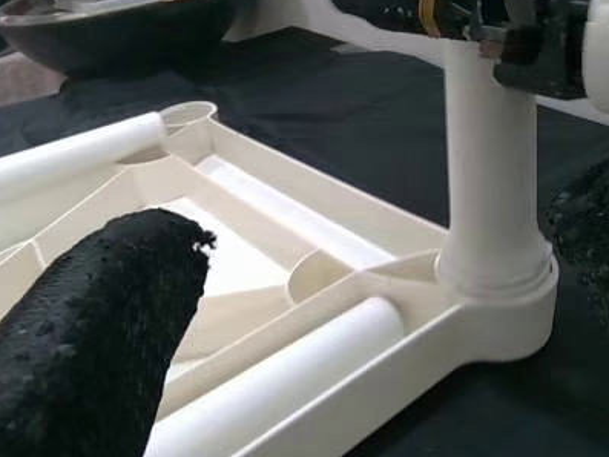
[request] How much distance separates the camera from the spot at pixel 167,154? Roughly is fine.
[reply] 47 cm
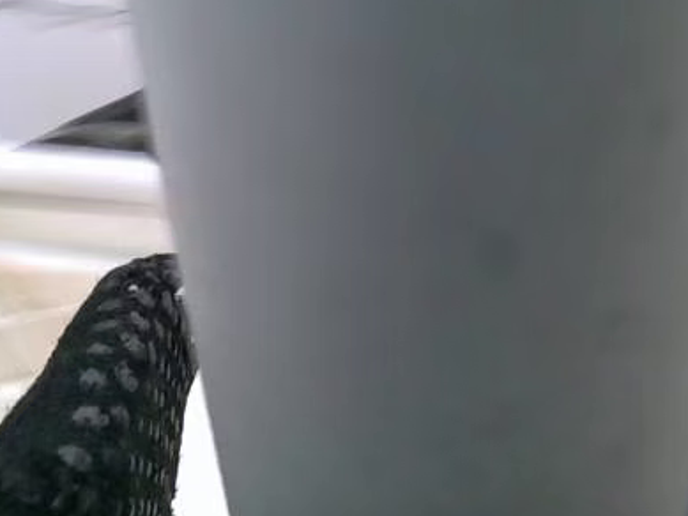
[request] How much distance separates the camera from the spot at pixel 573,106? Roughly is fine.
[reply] 4 cm
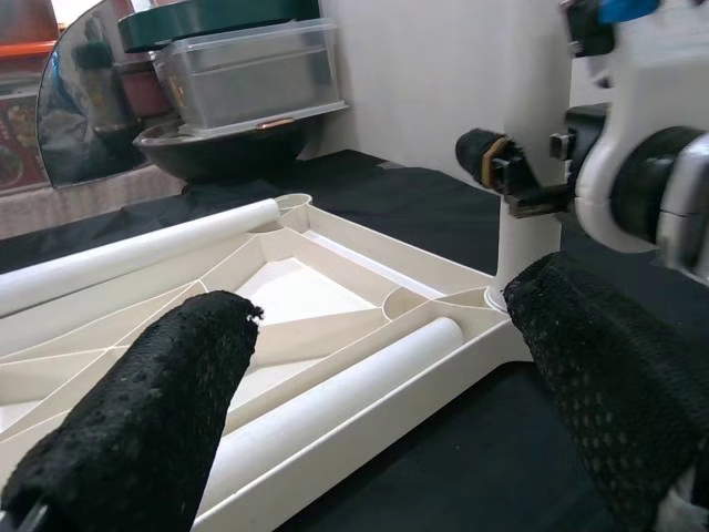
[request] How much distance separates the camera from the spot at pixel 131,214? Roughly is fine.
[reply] 69 cm
